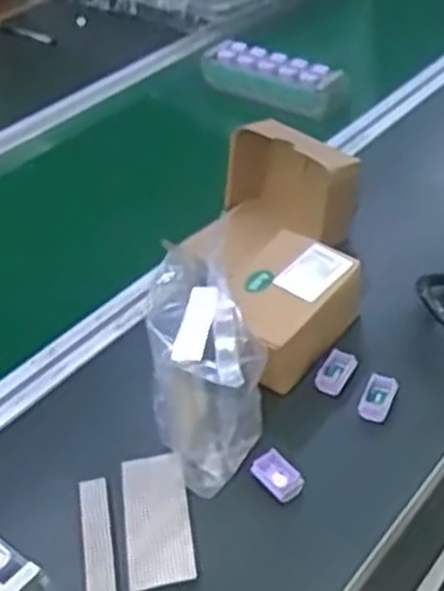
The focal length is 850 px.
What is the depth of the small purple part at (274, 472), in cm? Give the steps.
Endpoints: (258, 457), (297, 496)
Physical size ≈ 4.0 cm
Size in pixels = √((297 − 258)² + (496 − 457)²) = 55 px
Distance = focal length × physical size / size in pixels = 850 × 4.0 / 55 = 61.8 cm
